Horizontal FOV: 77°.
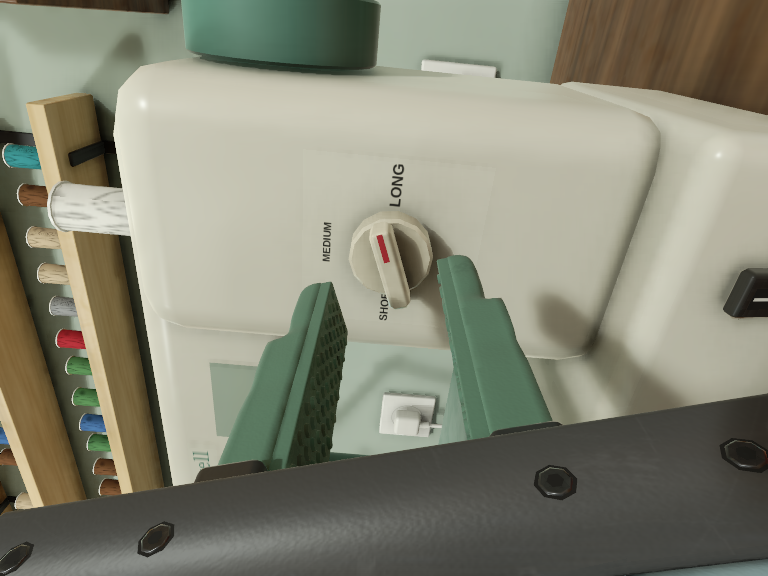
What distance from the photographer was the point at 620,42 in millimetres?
375

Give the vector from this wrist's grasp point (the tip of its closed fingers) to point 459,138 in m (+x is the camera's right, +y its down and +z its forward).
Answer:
(0.025, -0.057, 0.020)

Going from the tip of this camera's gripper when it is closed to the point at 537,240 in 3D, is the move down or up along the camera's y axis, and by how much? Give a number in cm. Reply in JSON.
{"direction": "up", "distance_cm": 2.2}

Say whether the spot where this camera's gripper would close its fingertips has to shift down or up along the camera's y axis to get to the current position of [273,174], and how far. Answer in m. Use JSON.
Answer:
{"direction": "up", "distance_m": 0.045}

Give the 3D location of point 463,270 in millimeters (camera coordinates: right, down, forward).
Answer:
(22, -5, 134)

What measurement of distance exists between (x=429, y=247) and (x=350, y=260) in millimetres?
30

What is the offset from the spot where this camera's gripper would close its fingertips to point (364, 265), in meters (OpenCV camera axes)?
(-0.009, -0.011, 0.030)

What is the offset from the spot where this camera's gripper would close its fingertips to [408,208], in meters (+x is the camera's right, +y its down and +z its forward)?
(0.007, -0.033, 0.031)

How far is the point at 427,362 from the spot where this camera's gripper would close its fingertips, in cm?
59.9

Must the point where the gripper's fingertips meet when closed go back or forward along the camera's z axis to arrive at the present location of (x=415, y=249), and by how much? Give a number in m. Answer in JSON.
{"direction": "forward", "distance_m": 0.026}

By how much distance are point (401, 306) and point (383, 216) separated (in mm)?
34

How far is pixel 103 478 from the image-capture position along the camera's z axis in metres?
0.874

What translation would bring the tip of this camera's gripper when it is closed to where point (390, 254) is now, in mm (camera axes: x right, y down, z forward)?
(0, -14, 14)

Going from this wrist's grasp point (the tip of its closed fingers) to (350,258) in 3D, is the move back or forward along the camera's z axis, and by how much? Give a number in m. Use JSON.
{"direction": "forward", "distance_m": 0.029}

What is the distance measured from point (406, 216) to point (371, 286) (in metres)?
0.030

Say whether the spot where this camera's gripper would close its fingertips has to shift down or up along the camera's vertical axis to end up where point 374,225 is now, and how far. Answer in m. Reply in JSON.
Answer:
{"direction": "up", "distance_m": 0.025}

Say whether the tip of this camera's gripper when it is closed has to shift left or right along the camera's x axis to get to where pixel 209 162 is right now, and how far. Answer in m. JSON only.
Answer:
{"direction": "left", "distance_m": 0.066}

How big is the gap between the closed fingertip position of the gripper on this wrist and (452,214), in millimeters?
51

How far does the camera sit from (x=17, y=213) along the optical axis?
2.083 feet

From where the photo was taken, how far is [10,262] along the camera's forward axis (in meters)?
0.657
